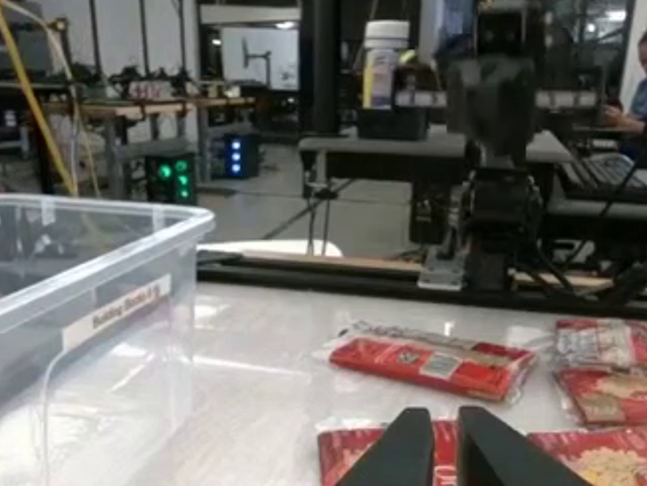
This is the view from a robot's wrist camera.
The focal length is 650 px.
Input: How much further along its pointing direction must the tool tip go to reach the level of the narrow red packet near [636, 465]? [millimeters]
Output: 269 millimeters
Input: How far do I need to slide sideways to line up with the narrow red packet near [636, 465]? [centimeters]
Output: Right by 15.1 centimeters
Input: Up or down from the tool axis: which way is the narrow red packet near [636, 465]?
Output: Down
